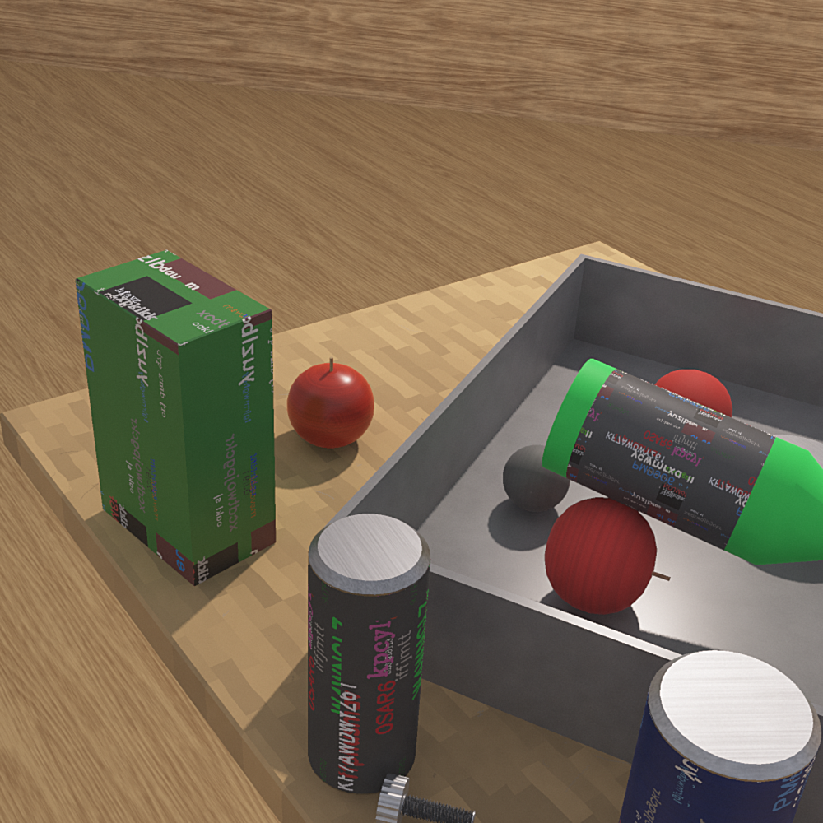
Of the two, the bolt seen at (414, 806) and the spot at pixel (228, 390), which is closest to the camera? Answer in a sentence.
The nearer to the camera, of the bolt seen at (414, 806) and the spot at pixel (228, 390), is the bolt seen at (414, 806).

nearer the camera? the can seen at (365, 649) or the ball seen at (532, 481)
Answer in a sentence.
Looking at the can seen at (365, 649) and the ball seen at (532, 481), the camera sits closer to the can.

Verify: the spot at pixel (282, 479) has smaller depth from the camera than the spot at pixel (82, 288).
no

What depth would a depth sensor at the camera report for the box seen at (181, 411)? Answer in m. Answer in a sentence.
Looking through the camera, the box seen at (181, 411) is about 0.600 metres away.

